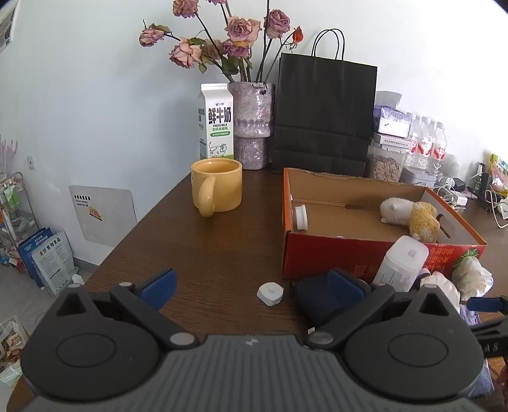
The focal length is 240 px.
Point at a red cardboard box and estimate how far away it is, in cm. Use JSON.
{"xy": [365, 254], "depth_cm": 24.6}
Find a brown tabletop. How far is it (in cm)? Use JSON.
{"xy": [206, 254], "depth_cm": 32.2}
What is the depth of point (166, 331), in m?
0.06
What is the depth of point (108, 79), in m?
0.66
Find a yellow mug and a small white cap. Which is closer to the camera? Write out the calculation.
Yellow mug: at (217, 188), depth ≈ 39.7 cm
Small white cap: at (270, 293), depth ≈ 25.1 cm
Depths: 25.1 < 39.7
Closer to the camera: small white cap
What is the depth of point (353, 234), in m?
0.38
